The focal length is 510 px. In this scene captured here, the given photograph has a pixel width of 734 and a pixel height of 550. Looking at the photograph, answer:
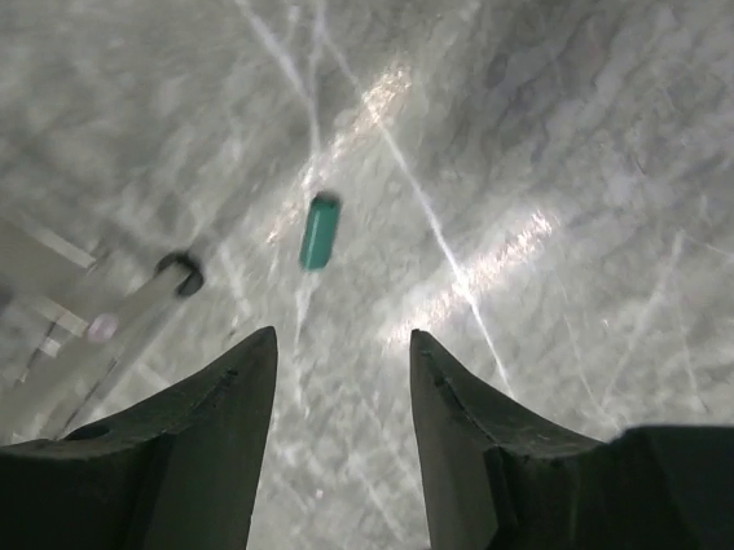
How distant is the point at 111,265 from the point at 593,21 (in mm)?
243

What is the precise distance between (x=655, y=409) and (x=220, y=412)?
209 millimetres

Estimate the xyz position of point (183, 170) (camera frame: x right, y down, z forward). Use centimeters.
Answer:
(-8.3, -4.7, 22.7)

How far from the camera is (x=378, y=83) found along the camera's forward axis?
18.9 centimetres

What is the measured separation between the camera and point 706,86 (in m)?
0.17

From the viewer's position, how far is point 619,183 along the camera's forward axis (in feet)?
0.61

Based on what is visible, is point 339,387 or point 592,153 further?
point 339,387

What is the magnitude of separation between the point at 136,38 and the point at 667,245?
22.3cm

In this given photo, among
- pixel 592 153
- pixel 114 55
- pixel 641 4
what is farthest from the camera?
pixel 114 55

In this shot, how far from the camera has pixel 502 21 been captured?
0.17 meters

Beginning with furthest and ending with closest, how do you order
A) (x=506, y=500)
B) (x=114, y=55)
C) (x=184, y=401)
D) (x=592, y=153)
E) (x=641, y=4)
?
(x=114, y=55)
(x=592, y=153)
(x=641, y=4)
(x=184, y=401)
(x=506, y=500)

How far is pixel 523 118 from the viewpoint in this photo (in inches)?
7.20

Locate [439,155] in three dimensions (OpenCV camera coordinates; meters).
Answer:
(0.028, -0.046, 0.197)

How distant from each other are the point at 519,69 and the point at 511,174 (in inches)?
1.47

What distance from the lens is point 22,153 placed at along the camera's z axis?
0.801ft

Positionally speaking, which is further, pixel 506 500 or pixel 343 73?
pixel 343 73

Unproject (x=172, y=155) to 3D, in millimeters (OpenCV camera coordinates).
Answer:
(-87, -53, 225)

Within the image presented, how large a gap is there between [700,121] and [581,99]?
39mm

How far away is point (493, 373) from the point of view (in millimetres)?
240

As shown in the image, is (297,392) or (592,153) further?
(297,392)

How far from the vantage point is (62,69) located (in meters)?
0.22

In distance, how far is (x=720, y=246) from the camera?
18.8 cm

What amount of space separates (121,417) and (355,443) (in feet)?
0.71
